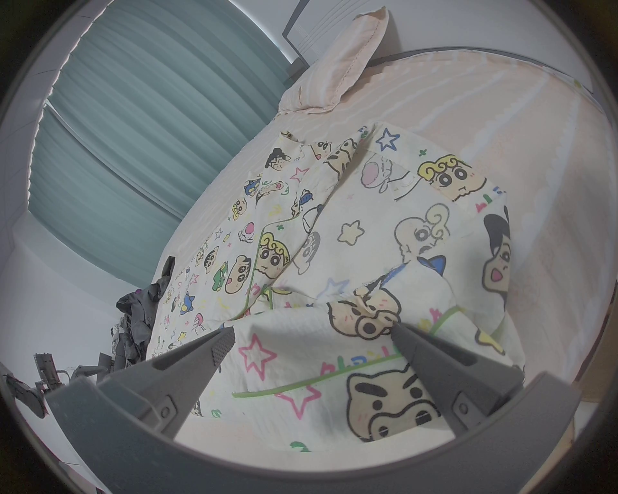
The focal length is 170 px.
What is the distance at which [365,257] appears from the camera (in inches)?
4.50

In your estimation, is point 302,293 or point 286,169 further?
point 286,169

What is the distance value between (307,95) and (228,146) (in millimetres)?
1166

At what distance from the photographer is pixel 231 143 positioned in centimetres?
123.0

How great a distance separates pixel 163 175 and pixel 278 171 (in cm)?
164.7

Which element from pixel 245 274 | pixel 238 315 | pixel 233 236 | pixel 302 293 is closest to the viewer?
pixel 302 293

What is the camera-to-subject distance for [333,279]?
0.396 feet

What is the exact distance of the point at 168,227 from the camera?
1.46 metres

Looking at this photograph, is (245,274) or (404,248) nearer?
(404,248)

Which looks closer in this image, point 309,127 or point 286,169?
point 286,169

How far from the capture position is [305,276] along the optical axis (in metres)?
0.14

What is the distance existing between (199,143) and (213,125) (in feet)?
0.65

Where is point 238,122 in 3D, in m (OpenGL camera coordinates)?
(-0.599, 1.054, -1.135)

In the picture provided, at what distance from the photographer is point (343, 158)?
0.16 m

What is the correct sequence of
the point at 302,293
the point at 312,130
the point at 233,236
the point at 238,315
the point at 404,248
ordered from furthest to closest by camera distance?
the point at 312,130, the point at 233,236, the point at 238,315, the point at 302,293, the point at 404,248

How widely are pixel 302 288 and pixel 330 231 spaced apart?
5.5 centimetres

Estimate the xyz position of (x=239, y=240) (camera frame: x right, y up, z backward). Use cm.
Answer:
(-10.9, 1.0, -25.0)

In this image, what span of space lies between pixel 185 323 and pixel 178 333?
29mm

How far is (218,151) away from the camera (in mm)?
1228

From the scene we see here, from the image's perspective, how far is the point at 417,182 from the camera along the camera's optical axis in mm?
111

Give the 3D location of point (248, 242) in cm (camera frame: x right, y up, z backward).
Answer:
(-8.7, 0.6, -23.0)

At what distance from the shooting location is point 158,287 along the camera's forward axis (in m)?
0.51

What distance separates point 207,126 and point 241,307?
160.4 centimetres
